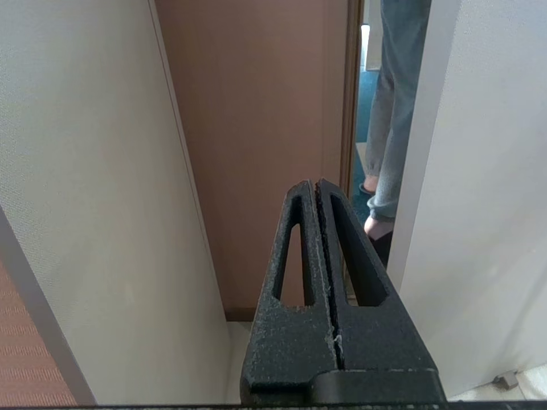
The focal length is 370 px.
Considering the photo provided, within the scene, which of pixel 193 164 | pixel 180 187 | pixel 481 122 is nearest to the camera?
pixel 481 122

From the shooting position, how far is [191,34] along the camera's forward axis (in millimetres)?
661

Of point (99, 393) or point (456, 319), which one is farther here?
point (456, 319)

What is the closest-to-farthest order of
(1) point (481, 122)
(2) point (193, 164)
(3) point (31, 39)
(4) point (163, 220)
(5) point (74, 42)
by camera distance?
(3) point (31, 39) < (5) point (74, 42) < (1) point (481, 122) < (4) point (163, 220) < (2) point (193, 164)

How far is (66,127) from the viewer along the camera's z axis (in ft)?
1.115

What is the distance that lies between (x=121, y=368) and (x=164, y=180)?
0.288 meters

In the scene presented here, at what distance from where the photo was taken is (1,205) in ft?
0.833

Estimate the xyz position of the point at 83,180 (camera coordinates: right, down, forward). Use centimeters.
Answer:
(-18.2, -2.3, 35.7)

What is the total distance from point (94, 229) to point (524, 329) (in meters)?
0.821

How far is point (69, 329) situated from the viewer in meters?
0.313

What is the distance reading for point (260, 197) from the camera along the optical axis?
83.2 cm

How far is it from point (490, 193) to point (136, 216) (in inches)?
19.42

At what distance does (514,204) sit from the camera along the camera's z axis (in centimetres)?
55.1

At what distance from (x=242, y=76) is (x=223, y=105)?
0.066 meters

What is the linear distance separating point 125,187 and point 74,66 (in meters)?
0.143

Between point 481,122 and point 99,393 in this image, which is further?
point 481,122

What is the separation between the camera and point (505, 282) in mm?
643

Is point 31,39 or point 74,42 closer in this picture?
point 31,39

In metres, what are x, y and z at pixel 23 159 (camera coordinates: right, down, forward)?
(-0.187, -0.034, 0.280)

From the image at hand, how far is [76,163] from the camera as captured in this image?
0.349 m

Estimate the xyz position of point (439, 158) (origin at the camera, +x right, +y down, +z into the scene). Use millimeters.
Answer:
(217, -61, 478)

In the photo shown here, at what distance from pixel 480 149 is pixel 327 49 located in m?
0.337

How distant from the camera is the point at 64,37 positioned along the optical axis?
0.346 meters
